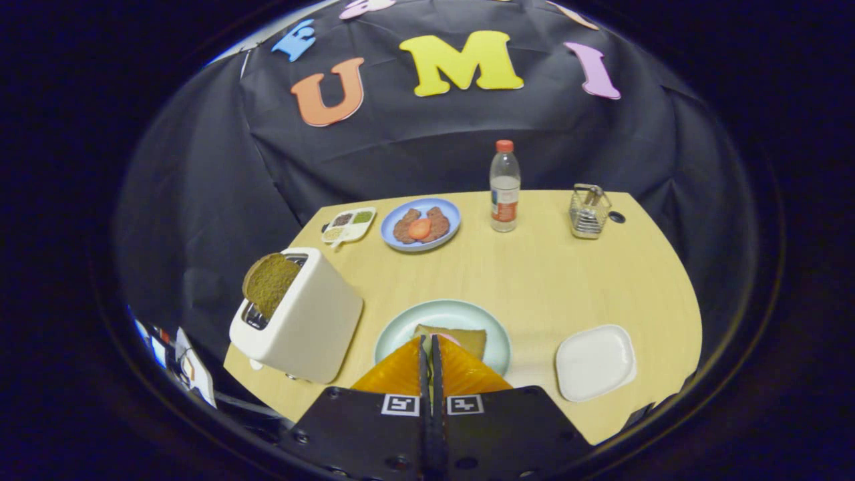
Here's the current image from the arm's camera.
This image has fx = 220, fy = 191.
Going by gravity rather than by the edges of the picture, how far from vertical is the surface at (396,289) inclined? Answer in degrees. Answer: ~90 deg
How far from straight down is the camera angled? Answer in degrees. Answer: ~50 deg
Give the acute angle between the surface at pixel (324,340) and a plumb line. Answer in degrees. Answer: ~1 deg
